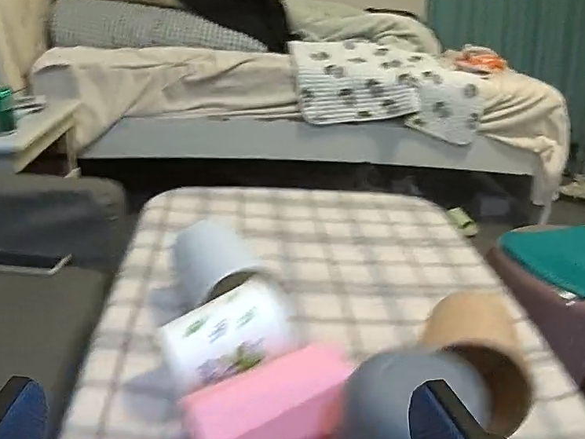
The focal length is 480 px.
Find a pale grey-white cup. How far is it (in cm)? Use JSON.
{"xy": [213, 255], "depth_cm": 36.8}
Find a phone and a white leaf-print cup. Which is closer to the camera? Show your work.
Phone: pixel (25, 261), depth: about 86.9 cm
White leaf-print cup: pixel (225, 338), depth: about 30.2 cm
Comparison: 30.2 < 86.9
Closer to the camera: white leaf-print cup
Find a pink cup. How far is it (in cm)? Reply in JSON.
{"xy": [261, 412], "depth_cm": 24.8}
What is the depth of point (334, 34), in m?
1.76
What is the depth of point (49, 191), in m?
0.82
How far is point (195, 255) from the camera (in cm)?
38.1
